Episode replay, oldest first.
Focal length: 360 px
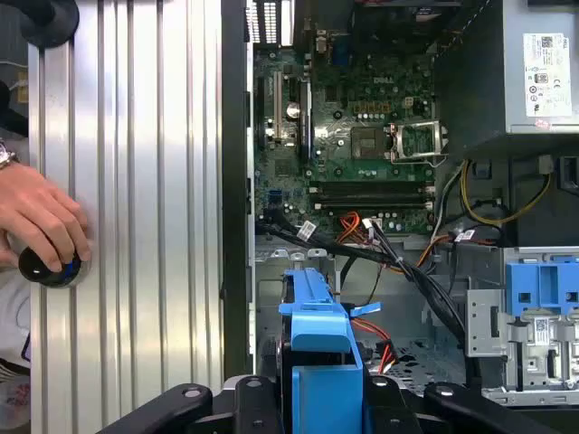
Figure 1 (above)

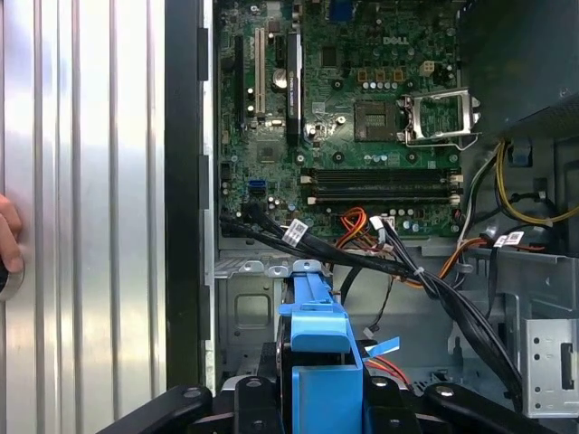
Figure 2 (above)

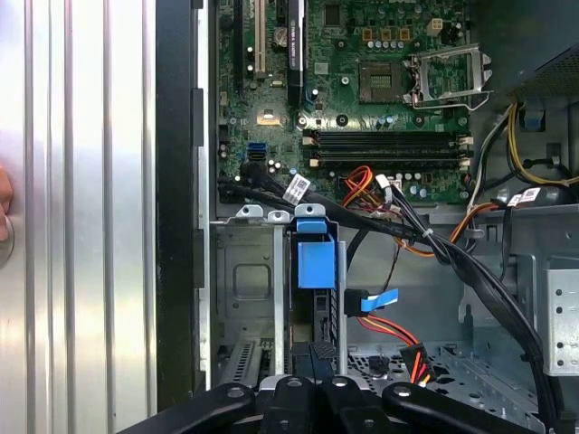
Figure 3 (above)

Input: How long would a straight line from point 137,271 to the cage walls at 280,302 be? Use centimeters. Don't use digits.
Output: Twenty-one centimetres.
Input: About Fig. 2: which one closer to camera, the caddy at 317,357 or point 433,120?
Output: The caddy at 317,357.
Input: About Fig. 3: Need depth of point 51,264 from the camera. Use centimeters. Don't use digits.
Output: Thirty-six centimetres.
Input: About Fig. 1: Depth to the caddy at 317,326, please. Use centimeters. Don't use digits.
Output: Eleven centimetres.
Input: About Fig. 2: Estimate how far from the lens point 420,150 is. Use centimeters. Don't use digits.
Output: Thirty-seven centimetres.
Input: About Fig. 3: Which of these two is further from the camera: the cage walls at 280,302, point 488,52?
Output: Point 488,52.
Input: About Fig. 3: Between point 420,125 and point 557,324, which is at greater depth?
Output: Point 420,125.
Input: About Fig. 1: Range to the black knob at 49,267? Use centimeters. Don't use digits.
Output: Forty-one centimetres.
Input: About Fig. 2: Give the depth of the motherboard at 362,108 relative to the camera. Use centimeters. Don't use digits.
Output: Thirty-six centimetres.
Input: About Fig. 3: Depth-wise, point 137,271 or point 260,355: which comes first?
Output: Point 260,355.
